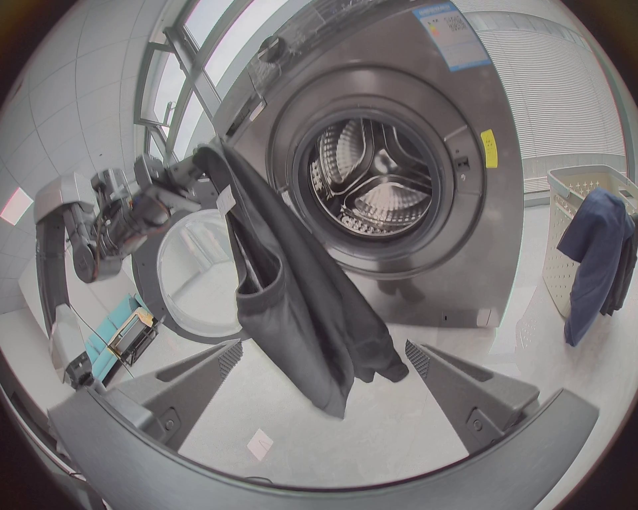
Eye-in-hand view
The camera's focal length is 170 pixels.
**I need to know: is the surface at (405, 198) nearer the camera than the surface at (374, 401) is? True or false?**
False.

**I need to know which of the surface at (246, 378) and the surface at (231, 129) is farther from the camera. Reply in plain English.**
The surface at (246, 378), it's more distant.

**Give the depth of the surface at (398, 216) relative to the camera. [inches] Reply in plain English.**
About 22.8 inches from the camera.

**Give me the range from the camera to the surface at (399, 153). [inches] Reply in plain English.**
It's roughly 18.0 inches from the lens.

**Give me the depth of the surface at (284, 121). [inches] Reply in plain English.**
Estimated at 11.6 inches.

**How far from the surface at (398, 216) is the surface at (284, 121)? [inches] Reply in plain English.**
~18.7 inches

